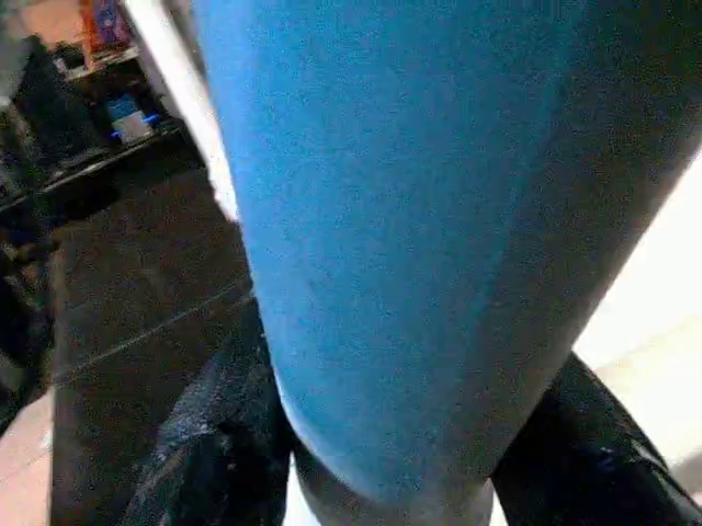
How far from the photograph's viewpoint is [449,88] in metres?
0.032

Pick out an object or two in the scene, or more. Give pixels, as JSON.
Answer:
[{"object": "leg", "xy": [417, 219]}]
